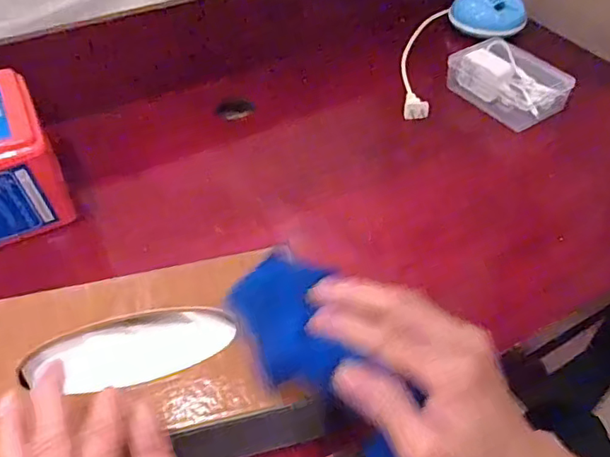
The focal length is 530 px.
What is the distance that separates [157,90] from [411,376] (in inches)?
19.46

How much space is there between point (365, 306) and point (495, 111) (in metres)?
0.431

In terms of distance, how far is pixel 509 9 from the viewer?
76.3cm

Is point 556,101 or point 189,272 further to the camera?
point 556,101

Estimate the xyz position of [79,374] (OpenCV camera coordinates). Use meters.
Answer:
(-0.142, 0.092, 0.347)

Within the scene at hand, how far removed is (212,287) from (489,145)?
43.0 cm

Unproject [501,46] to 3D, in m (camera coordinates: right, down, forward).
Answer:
(0.257, -0.238, 0.673)

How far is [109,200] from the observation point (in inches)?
25.41

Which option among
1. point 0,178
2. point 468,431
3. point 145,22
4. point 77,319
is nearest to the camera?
point 468,431

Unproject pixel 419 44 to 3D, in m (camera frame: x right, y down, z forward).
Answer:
(0.168, -0.269, 0.762)

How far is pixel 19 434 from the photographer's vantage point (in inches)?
11.87

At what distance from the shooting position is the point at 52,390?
31.7 cm

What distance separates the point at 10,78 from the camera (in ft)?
1.767

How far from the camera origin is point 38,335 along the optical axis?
387 millimetres

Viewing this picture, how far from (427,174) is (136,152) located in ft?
1.211

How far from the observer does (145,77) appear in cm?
64.2

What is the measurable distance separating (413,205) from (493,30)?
294 mm

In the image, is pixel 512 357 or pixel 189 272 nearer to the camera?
pixel 189 272

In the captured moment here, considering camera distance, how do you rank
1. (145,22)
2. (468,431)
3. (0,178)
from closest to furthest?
(468,431) → (0,178) → (145,22)

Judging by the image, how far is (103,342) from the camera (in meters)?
0.387

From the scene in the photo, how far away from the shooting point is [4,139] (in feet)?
1.557

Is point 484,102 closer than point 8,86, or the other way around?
point 8,86

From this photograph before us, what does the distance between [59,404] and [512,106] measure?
0.549 m
